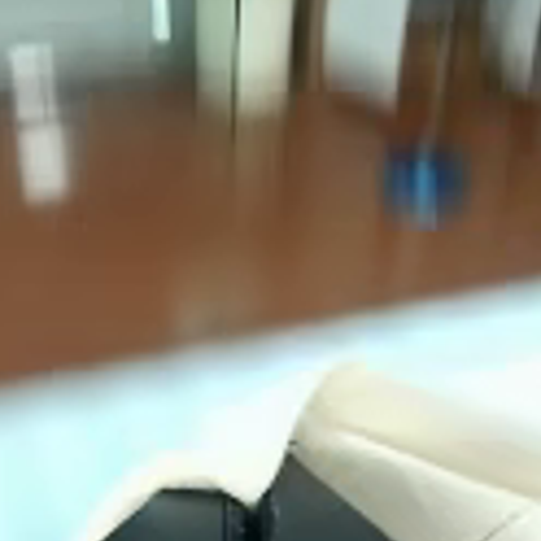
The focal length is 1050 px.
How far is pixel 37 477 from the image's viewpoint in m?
0.864

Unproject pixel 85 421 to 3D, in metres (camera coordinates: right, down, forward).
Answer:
(-0.164, 0.133, 0.922)

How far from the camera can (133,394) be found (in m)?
0.953

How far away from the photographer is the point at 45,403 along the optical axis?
936mm

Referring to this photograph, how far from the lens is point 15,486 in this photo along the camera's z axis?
2.808 ft

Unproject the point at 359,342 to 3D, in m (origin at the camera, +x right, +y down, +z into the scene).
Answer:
(0.088, 0.071, 1.031)

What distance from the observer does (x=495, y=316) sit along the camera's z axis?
107.8cm

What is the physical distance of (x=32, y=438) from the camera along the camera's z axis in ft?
2.958

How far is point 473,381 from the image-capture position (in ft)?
3.264

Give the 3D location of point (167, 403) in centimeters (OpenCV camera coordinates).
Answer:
(-9.3, 12.1, 94.6)

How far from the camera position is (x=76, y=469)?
0.875 meters

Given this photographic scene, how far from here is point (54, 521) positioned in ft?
2.717
